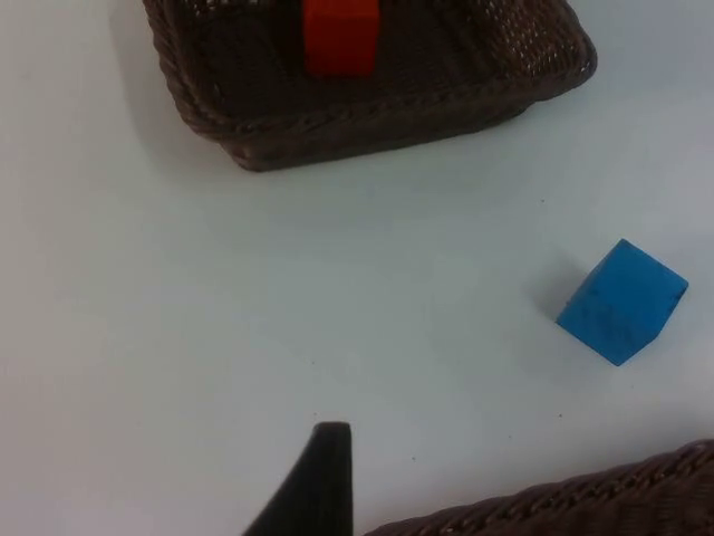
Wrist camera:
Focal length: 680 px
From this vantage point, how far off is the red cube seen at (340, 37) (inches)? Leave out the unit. 18.8
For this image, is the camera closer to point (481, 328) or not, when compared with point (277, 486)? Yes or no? no
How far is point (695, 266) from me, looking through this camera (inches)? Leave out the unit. 19.4
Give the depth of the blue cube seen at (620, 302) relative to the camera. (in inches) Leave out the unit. 16.2
